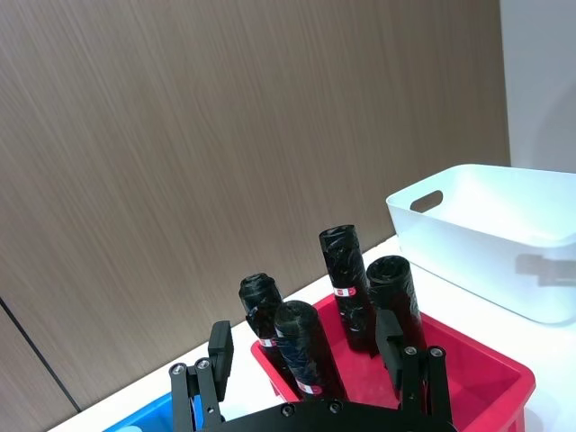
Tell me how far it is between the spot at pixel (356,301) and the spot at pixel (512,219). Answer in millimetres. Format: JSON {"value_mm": 361}
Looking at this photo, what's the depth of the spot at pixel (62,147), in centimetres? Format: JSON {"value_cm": 44.8}
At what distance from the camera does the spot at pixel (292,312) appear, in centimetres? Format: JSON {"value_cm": 30.5}
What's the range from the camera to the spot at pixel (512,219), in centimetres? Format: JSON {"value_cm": 60.6}
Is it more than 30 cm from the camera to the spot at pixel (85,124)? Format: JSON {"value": true}
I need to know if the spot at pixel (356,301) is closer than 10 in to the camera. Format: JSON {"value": false}
